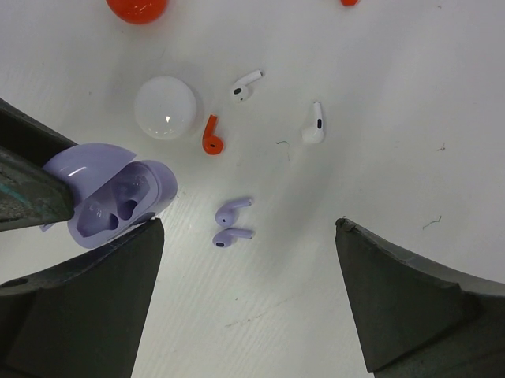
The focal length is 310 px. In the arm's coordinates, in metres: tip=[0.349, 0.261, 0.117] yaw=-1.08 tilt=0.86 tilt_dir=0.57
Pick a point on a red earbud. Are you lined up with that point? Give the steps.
Red earbud: pixel (210, 136)
Spot straight below the gripper: (260, 206)
Error right in the image ≈ -0.039 m
Error up in the image ≈ 0.056 m
Image right, in the arm's axes = (cos(yaw), sin(yaw)) = (cos(-1.08), sin(-1.08)) = (0.471, -0.882)
Image up, in the arm's axes = (-sin(yaw), cos(yaw)) = (0.882, 0.471)
Move = error right * image right + error up * image up = -0.039 * (0.471, -0.882) + 0.056 * (0.882, 0.471) = (0.031, 0.061) m
Target = tip + move = (0.349, 0.261) + (0.031, 0.061) = (0.380, 0.322) m
Distance to move = sqrt(0.031^2 + 0.061^2) = 0.068 m
Lined up (within 0.02 m)? 0.068 >= 0.02, so no
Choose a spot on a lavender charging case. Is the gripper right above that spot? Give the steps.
Lavender charging case: pixel (119, 201)
Spot straight below the gripper: (260, 206)
Error right in the image ≈ -0.051 m
Error up in the image ≈ 0.013 m
Image right, in the arm's axes = (cos(yaw), sin(yaw)) = (cos(-1.08), sin(-1.08)) = (0.471, -0.882)
Image up, in the arm's axes = (-sin(yaw), cos(yaw)) = (0.882, 0.471)
Move = error right * image right + error up * image up = -0.051 * (0.471, -0.882) + 0.013 * (0.882, 0.471) = (-0.013, 0.051) m
Target = tip + move = (0.349, 0.261) + (-0.013, 0.051) = (0.336, 0.312) m
Distance to move = sqrt((-0.013)^2 + 0.051^2) = 0.053 m
Lined up (within 0.02 m)? 0.053 >= 0.02, so no
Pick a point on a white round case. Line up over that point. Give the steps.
White round case: pixel (165, 107)
Spot straight below the gripper: (260, 206)
Error right in the image ≈ -0.071 m
Error up in the image ≈ 0.077 m
Image right, in the arm's axes = (cos(yaw), sin(yaw)) = (cos(-1.08), sin(-1.08)) = (0.471, -0.882)
Image up, in the arm's axes = (-sin(yaw), cos(yaw)) = (0.882, 0.471)
Move = error right * image right + error up * image up = -0.071 * (0.471, -0.882) + 0.077 * (0.882, 0.471) = (0.034, 0.099) m
Target = tip + move = (0.349, 0.261) + (0.034, 0.099) = (0.383, 0.360) m
Distance to move = sqrt(0.034^2 + 0.099^2) = 0.105 m
Lined up before moving (within 0.02 m)? 0.105 >= 0.02, so no
